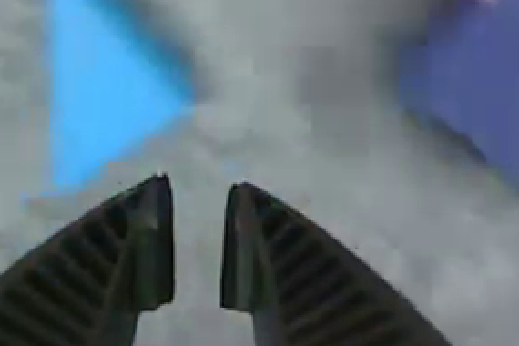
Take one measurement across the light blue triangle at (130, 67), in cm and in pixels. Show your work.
True size ~ 2.5 cm
Edge pixels: (49, 69), (189, 66)
Size in pixels = sqrt((189 - 49)**2 + (69 - 66)**2) = 140 px
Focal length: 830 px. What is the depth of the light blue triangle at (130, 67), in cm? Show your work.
Depth = focal length * true size / size in pixels = 830 * 2.5 / 140 = 14.8 cm
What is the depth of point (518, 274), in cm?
16.8
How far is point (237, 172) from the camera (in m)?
0.159
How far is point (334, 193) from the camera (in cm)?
16.0
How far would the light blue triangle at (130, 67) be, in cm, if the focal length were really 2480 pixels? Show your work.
Depth = focal length * true size / size in pixels = 2480 * 2.5 / 140 = 44.3 cm
